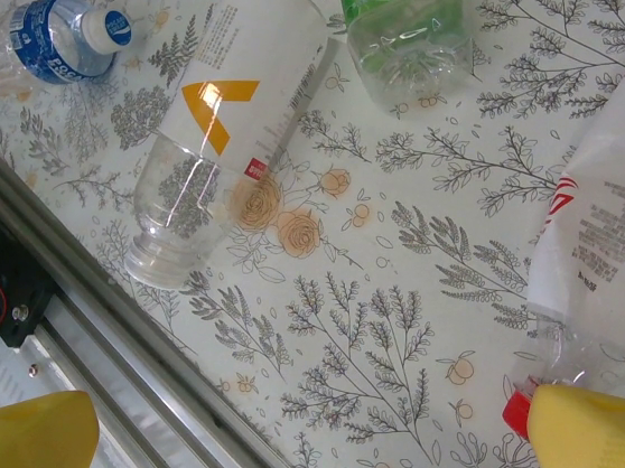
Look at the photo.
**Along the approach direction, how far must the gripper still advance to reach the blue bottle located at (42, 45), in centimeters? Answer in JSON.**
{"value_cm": 29.5}

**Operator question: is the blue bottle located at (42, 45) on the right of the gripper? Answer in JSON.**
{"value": false}

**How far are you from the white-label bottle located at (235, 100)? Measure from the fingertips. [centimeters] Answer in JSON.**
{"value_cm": 18.2}

